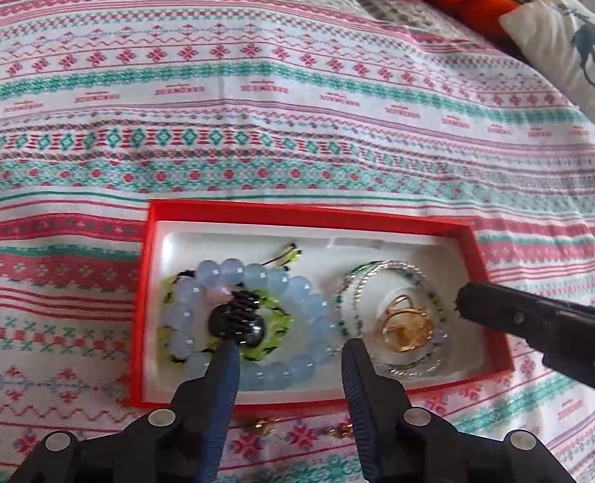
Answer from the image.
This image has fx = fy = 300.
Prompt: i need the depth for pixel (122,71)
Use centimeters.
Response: It's roughly 24 cm from the lens.

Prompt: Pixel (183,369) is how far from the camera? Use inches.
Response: Estimated at 5 in.

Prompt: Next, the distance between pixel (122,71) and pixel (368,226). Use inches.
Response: Close to 9 in.

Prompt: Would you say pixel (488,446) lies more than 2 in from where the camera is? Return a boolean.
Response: True

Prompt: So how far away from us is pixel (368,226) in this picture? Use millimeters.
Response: Pixel (368,226) sits about 179 mm away.

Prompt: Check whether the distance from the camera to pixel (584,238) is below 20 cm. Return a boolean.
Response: False

